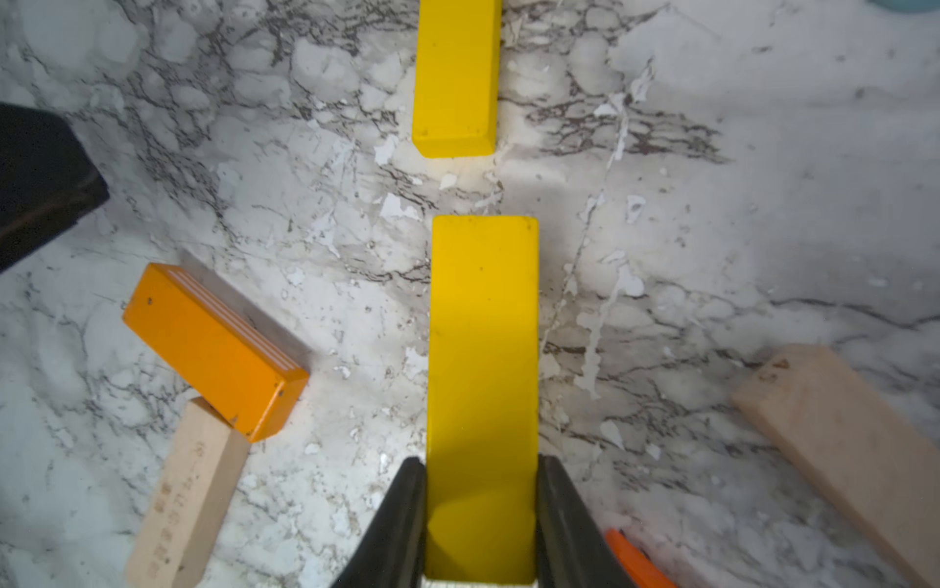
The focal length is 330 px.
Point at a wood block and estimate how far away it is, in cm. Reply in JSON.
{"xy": [191, 499], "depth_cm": 13.1}
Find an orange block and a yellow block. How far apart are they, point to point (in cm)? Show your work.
Orange block: at (243, 374), depth ≈ 12.9 cm
Yellow block: at (458, 25), depth ≈ 11.9 cm
Gap in the image plane ≈ 14.8 cm
Depth gap = 12.9 - 11.9 = 1.0 cm
Total distance = sqrt(gap in the image plane^2 + depth gap^2) = sqrt(14.8^2 + 1.0^2) = 14.8 cm
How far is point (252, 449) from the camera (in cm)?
14.3
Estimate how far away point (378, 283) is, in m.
0.135
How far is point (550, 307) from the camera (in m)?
0.120
